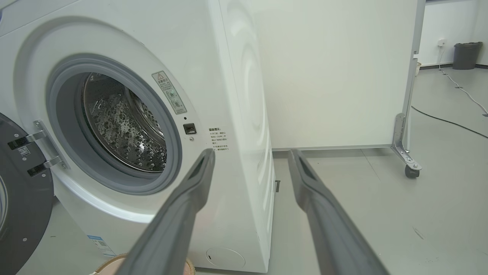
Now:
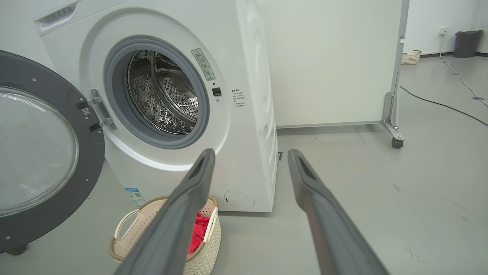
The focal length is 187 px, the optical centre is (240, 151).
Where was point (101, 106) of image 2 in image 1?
[47, 141]
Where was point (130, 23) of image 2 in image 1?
[70, 37]
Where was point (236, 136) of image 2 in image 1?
[218, 186]
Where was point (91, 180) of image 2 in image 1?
[32, 238]
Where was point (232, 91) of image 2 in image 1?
[210, 130]
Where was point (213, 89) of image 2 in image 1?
[185, 125]
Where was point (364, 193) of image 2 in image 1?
[380, 241]
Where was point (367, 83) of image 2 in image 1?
[375, 103]
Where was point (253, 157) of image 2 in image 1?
[242, 212]
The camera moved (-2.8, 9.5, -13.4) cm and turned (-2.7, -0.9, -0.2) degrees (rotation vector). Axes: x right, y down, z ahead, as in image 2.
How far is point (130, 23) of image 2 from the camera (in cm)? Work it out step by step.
Match in image 1: (70, 37)
Lens distortion: too large to triangulate
Estimated depth ≈ 44.6 cm
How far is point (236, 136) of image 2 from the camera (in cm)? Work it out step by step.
Match in image 1: (218, 186)
Lens distortion: small
With the camera's turn undone = (218, 186) rotated by (2.7, 0.9, 0.2) degrees = (221, 177)
Disparity in y = 177 - 136 = 41 px
Pixels from centre = 177 - 151 = 26 px
Depth = (focal length · move down - pixels from centre · move ahead) / disparity = (187 · 9.5 - 26 · (-13.4)) / 41 = (1776.5 - (-348.4)) / 41 = 2124.9 / 41 = 51.8 cm
